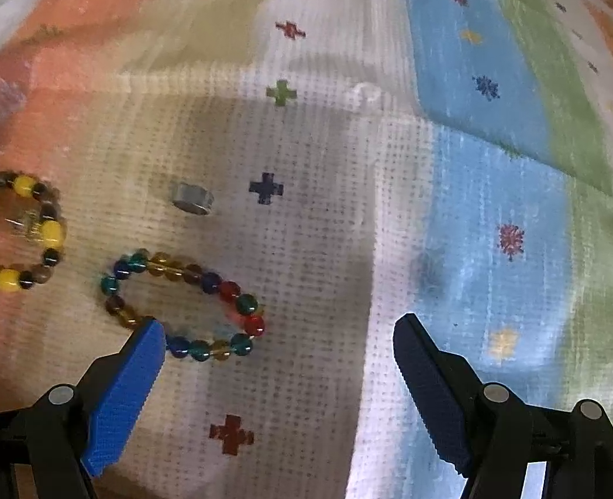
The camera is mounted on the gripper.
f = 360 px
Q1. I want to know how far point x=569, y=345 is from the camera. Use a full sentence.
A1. The range from the camera to point x=569, y=345 is 176 mm.

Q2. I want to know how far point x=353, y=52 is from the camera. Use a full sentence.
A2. The range from the camera to point x=353, y=52 is 198 mm.

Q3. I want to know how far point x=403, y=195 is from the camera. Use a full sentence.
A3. The range from the camera to point x=403, y=195 is 175 mm.

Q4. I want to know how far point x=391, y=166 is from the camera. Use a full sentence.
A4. The range from the camera to point x=391, y=166 is 178 mm.

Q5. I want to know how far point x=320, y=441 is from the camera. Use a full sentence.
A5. The range from the camera to point x=320, y=441 is 141 mm.

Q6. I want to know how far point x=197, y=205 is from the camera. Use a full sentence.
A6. The range from the camera to point x=197, y=205 is 157 mm.

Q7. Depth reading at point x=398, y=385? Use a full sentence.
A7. Point x=398, y=385 appears at a camera distance of 154 mm.

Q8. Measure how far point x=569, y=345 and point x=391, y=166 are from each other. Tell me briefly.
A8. Straight-line distance, point x=569, y=345 to point x=391, y=166: 160 mm.

